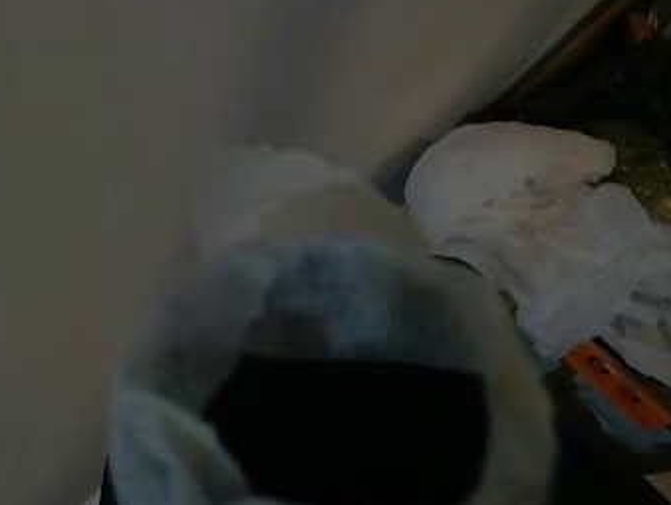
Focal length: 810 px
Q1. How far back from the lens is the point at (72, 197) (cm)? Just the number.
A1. 27.1

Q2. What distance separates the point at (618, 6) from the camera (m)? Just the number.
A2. 0.708

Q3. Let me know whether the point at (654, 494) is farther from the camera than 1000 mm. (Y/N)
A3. N

